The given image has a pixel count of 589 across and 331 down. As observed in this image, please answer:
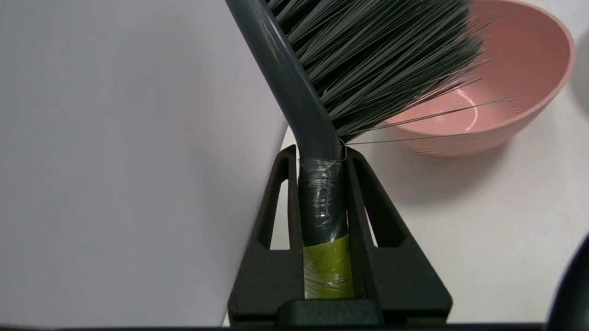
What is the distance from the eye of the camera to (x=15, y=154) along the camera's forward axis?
141 mm

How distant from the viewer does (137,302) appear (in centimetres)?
19.7

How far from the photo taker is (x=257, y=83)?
12.31 inches

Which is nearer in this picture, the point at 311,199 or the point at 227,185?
the point at 311,199

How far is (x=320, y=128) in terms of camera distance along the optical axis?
0.357 ft

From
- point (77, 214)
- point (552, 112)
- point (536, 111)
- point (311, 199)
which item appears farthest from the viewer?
point (552, 112)

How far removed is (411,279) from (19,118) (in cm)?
18.4

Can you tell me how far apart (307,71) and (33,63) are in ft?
0.462

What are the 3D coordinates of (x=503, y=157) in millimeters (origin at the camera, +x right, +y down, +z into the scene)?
(176, -10, 254)

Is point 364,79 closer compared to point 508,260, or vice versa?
point 364,79

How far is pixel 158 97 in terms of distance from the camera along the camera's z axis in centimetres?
20.6

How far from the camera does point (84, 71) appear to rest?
0.544 feet

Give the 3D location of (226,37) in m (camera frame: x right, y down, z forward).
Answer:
(-0.065, -0.118, 0.265)

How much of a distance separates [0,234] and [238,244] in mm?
179

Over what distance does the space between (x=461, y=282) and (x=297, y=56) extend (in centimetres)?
20.8

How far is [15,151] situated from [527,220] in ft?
1.060

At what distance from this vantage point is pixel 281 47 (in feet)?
0.341

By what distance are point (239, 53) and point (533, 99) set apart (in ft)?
0.857

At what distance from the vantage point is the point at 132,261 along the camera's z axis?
0.193m

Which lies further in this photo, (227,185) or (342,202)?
(227,185)

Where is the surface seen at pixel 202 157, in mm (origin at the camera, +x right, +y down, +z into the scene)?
(-80, -10, 246)

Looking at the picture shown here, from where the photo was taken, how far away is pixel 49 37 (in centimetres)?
15.2

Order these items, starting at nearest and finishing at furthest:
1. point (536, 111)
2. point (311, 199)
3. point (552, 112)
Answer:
1. point (311, 199)
2. point (536, 111)
3. point (552, 112)
